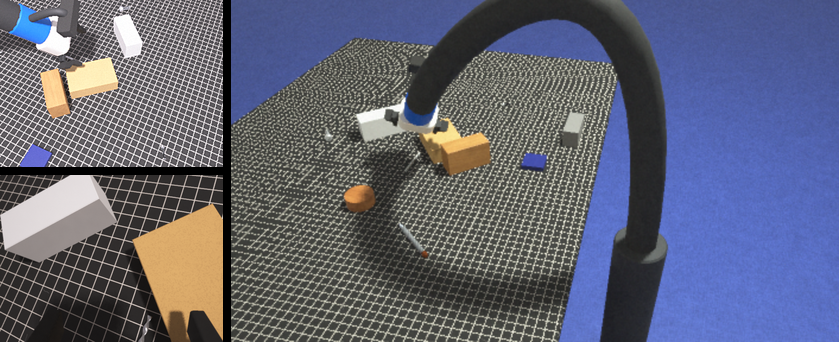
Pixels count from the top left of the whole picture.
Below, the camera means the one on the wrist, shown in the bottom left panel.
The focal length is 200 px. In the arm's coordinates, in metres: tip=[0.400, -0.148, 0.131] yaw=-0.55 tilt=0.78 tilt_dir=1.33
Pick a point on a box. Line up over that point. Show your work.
Box: pixel (200, 275)
Going straight down, the gripper lands at: (148, 320)
Gap right in the picture ≈ 0.045 m
Gap up in the picture ≈ 0.031 m
Picture right, in the arm's axes = (cos(yaw), sin(yaw)) = (cos(-0.55), sin(-0.55)) = (0.853, -0.523)
Picture up, in the arm's axes = (-sin(yaw), cos(yaw)) = (0.523, 0.853)
Move = gap right · picture right + gap up · picture up = 0.045 · (0.853, -0.523) + 0.031 · (0.523, 0.853) = (0.055, 0.003) m
Goal = tip + move = (0.400, -0.148) + (0.055, 0.003) = (0.455, -0.145) m
Distance to move = √(0.055² + 0.003²) = 0.055 m
Already lined up (within 0.02 m)? 0.055 ≥ 0.02, so no
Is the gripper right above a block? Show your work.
Block: pixel (57, 217)
Going straight down, the gripper lands at: (148, 320)
Gap right in the picture ≈ -0.073 m
Gap up in the picture ≈ 0.088 m
Picture right, in the arm's axes = (cos(yaw), sin(yaw)) = (cos(-0.55), sin(-0.55)) = (0.853, -0.523)
Picture up, in the arm's axes = (-sin(yaw), cos(yaw)) = (0.523, 0.853)
Move = gap right · picture right + gap up · picture up = -0.073 · (0.853, -0.523) + 0.088 · (0.523, 0.853) = (-0.016, 0.113) m
Goal = tip + move = (0.400, -0.148) + (-0.016, 0.113) = (0.384, -0.035) m
Distance to move = √((-0.016)² + 0.113²) = 0.114 m
Lined up (within 0.02 m)? 0.114 ≥ 0.02, so no
